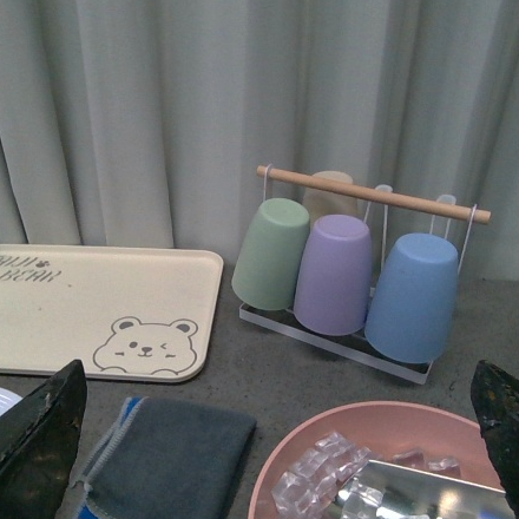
- After a 3 in push forward along its pointing axis, is the end effector still shy of the grey cloth at x=161, y=477?
- Yes.
- Would the cup rack at x=354, y=347 remain out ahead of the end effector after it moves 6 in forward?
- Yes.
- Tell me if the grey cloth at x=161, y=477 is further right than the fingers.
- No.
- Where is the grey cloth at x=161, y=477 vertically relative to where my hand is pointing, in the wrist camera image?
- 10.5 in down in the tool frame.
